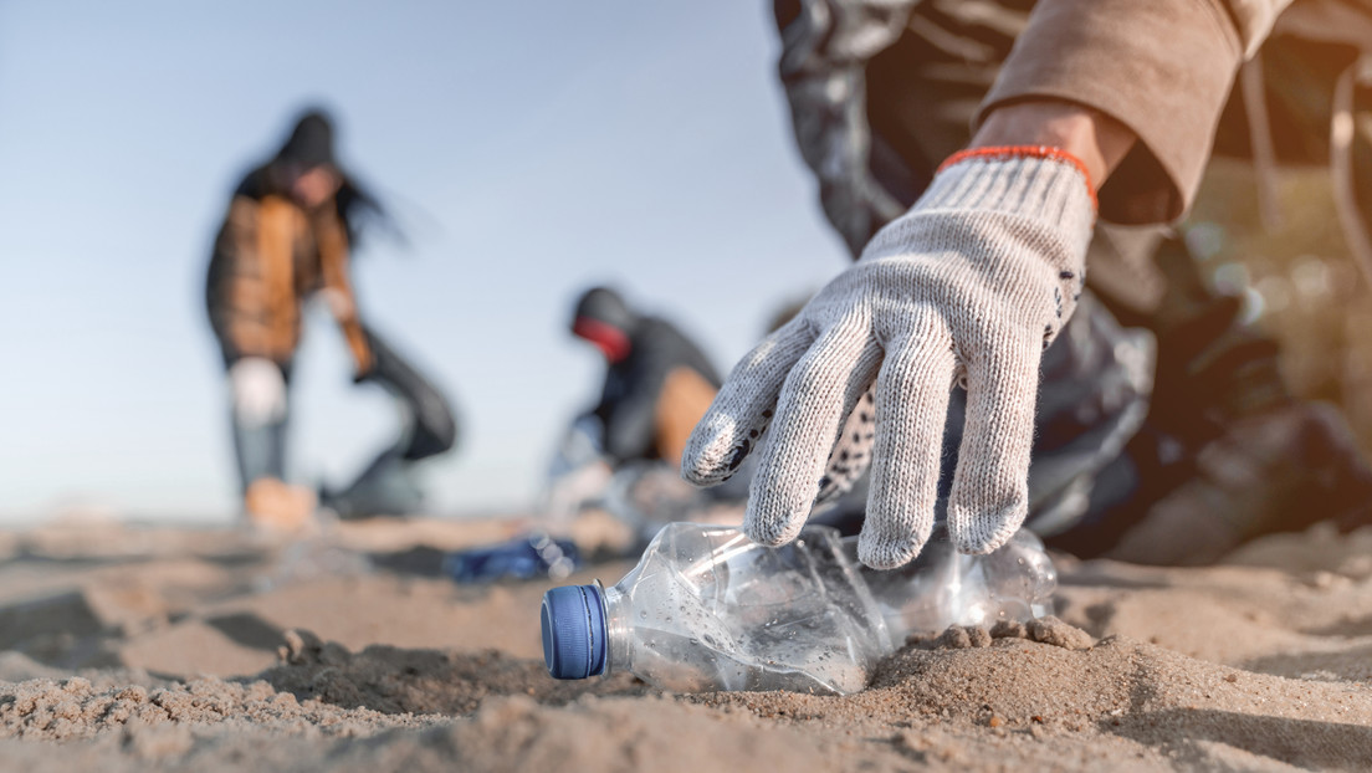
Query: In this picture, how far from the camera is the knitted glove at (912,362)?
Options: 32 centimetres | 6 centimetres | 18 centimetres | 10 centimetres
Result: 32 centimetres
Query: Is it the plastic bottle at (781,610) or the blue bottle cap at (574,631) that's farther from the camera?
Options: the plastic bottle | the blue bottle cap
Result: the plastic bottle
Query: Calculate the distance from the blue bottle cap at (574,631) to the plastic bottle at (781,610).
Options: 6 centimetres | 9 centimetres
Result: 9 centimetres
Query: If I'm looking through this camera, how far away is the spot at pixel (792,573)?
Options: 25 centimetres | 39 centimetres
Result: 39 centimetres
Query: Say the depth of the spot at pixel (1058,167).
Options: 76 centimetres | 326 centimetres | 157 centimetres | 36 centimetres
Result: 36 centimetres
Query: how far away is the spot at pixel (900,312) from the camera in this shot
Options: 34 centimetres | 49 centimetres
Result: 34 centimetres
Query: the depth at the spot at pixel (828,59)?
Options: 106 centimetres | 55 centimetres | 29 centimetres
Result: 55 centimetres
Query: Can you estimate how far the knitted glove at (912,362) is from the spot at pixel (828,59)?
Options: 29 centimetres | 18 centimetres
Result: 29 centimetres
